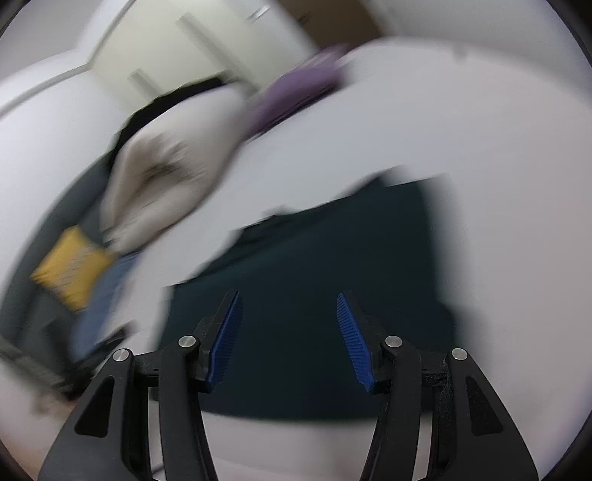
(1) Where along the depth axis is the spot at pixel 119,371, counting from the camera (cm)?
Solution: The spot at pixel 119,371 sits about 5.6 cm away.
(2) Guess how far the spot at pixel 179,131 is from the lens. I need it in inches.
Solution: 24.4 in.
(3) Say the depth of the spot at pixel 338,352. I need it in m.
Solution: I'd say 0.190 m.
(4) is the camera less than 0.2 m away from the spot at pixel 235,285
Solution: nope
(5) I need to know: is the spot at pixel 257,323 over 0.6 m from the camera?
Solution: nope
